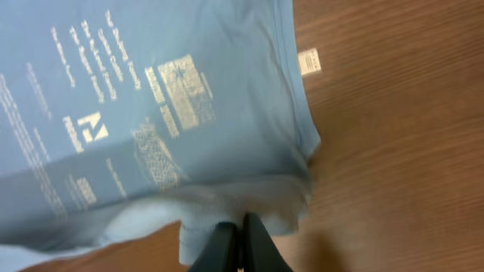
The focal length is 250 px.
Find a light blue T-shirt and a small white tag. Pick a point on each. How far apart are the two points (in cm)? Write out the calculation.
Light blue T-shirt: pixel (153, 105), depth ≈ 33.7 cm
Small white tag: pixel (310, 65), depth ≈ 29.4 cm
Gap across the image ≈ 20.8 cm
Depth gap = 33.7 - 29.4 = 4.3 cm
Total distance = sqrt(gap across the image^2 + depth gap^2) = sqrt(20.8^2 + 4.3^2) = 21.2 cm
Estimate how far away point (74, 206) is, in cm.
38.7
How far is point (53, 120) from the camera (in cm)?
36.8
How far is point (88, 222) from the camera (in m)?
0.379
